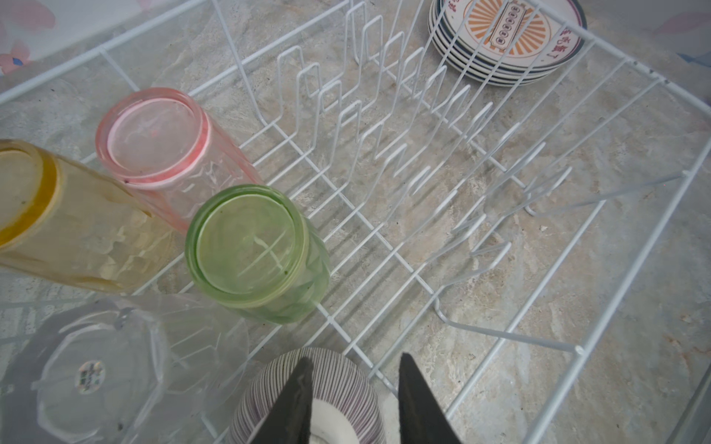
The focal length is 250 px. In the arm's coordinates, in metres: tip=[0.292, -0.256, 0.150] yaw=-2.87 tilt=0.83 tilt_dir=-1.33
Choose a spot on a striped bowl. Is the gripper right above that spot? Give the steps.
Striped bowl: pixel (346, 380)
Going straight down, the gripper lands at: (343, 347)
Offset right in the picture ≈ 0.002 m
Offset up in the picture ≈ -0.016 m
Picture right, in the arm's axes = (cos(yaw), sin(yaw)) = (cos(-2.87), sin(-2.87)) = (-0.963, -0.268)
Picture up, in the arm's axes = (-sin(yaw), cos(yaw)) = (0.268, -0.963)
Move = offset right · picture right + offset up · picture up = 0.002 · (-0.963, -0.268) + (-0.016) · (0.268, -0.963) = (-0.006, 0.015) m
Goal = tip + move = (0.292, -0.256) + (-0.006, 0.015) = (0.286, -0.241) m
Distance to move = √((-0.006)² + 0.015²) = 0.016 m
Lined up (within 0.02 m)? 0.016 < 0.02, so yes
